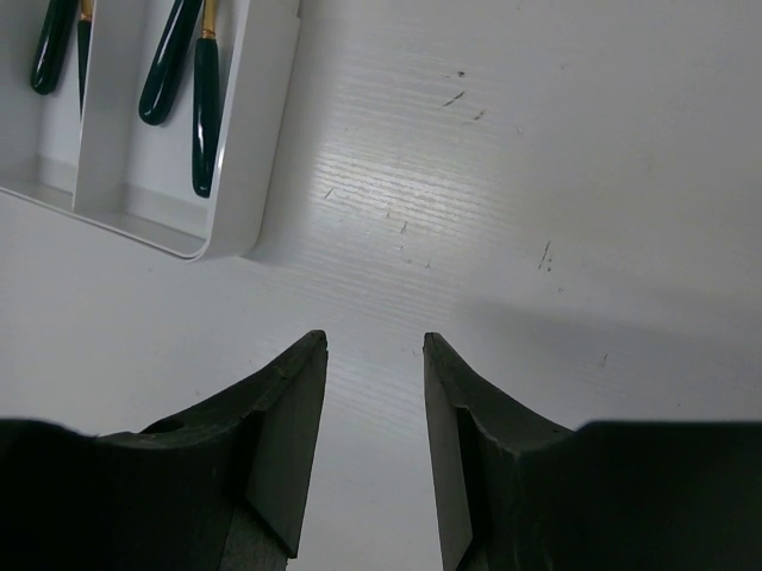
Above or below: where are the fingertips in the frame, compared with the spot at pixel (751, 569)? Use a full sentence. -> In the frame, the fingertips are above the spot at pixel (751, 569).
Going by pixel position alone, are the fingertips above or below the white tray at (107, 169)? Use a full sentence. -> In the photo, the fingertips are below the white tray at (107, 169).
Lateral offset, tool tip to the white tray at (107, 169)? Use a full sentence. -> With respect to the gripper tips, the lateral displacement of the white tray at (107, 169) is 6.7 in left.
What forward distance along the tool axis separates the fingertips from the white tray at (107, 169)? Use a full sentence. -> Looking down the gripper's axis, the fingertips are behind the white tray at (107, 169) by 6.1 in.
